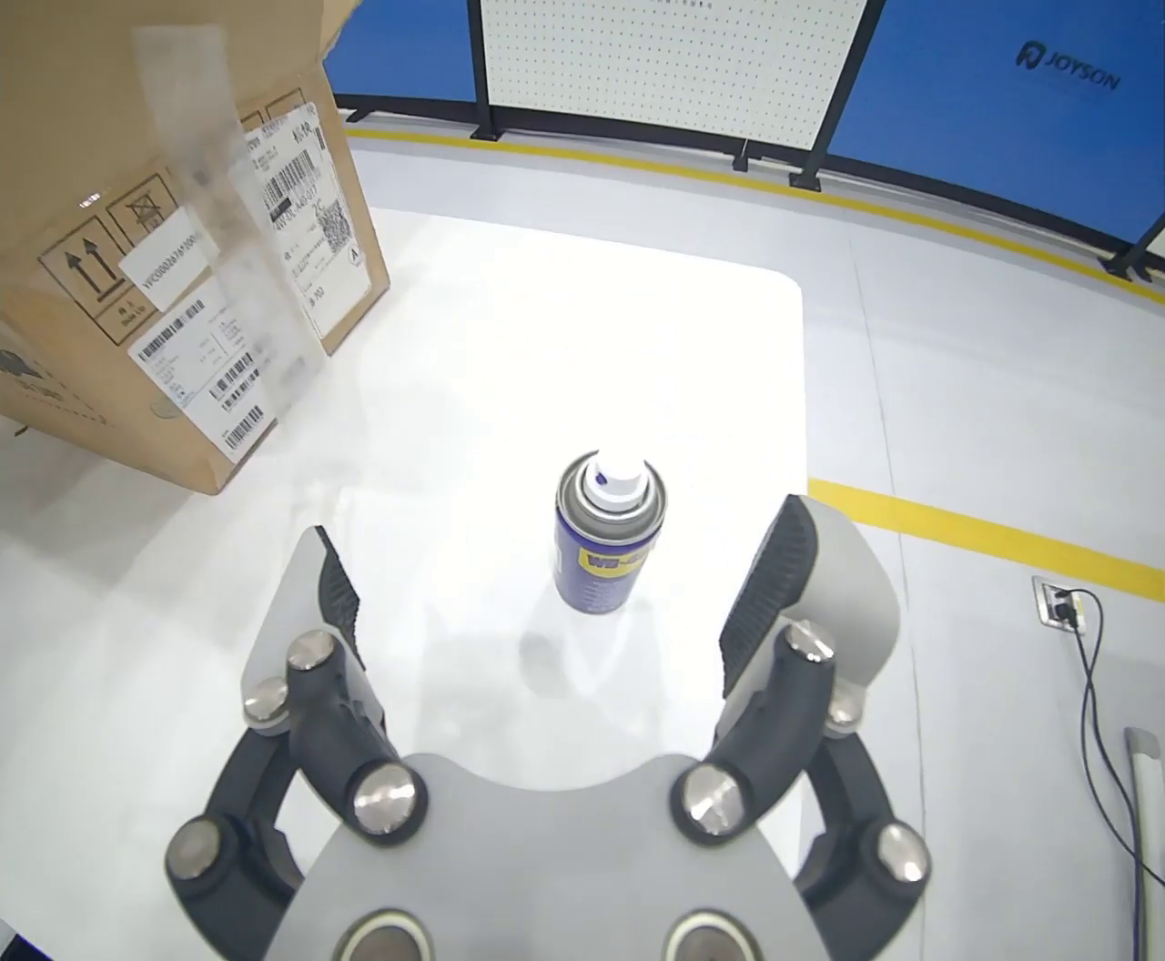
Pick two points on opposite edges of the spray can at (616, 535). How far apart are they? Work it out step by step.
Real size ≈ 4.0 cm
Endpoints: (554, 525), (654, 542)
Size in pixels = √((654 − 554)² + (542 − 525)²) = 101 px
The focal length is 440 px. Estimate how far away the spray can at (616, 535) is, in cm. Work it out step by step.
Depth = focal length × real size ÷ size in pixels = 440 × 4.0 ÷ 101 = 17.4 cm
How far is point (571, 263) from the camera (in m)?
0.40
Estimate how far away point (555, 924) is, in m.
0.05
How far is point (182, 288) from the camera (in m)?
0.22
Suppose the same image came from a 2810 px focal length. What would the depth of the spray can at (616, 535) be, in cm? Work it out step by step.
Depth = focal length × real size ÷ size in pixels = 2810 × 4.0 ÷ 101 = 111.3 cm
